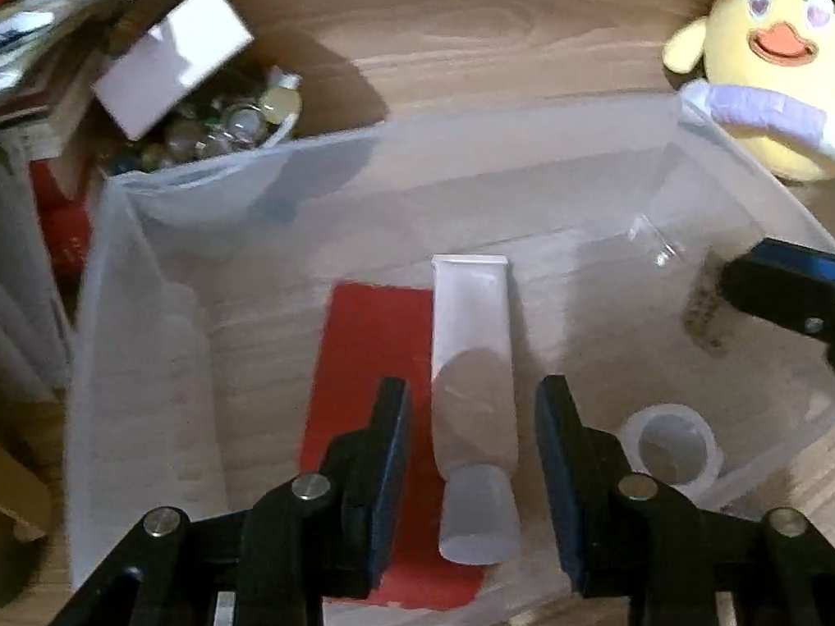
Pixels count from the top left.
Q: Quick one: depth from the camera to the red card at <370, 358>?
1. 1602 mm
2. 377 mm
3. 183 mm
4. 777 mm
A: 3
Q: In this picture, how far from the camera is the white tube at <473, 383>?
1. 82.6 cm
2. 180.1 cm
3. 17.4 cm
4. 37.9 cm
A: 3
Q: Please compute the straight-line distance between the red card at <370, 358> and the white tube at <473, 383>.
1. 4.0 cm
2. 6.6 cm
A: 1
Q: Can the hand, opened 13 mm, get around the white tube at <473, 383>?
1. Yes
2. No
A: 2
